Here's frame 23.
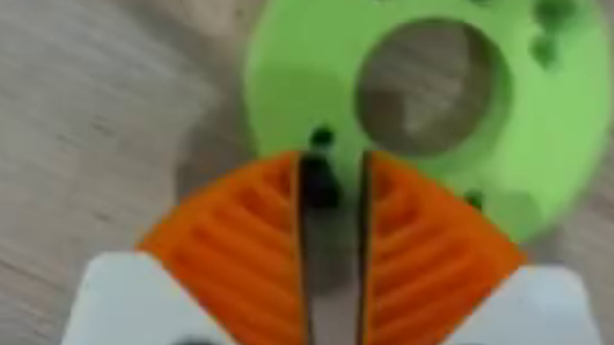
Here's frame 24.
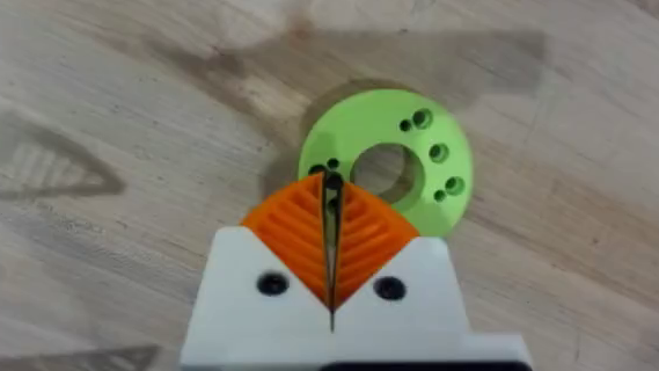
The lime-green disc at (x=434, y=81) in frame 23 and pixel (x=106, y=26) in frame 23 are 86 mm apart.
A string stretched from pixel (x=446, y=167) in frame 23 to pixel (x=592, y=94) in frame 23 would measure 40 mm.
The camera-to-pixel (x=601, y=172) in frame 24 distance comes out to 245 mm.
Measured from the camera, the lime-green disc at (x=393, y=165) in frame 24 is 217 mm away.
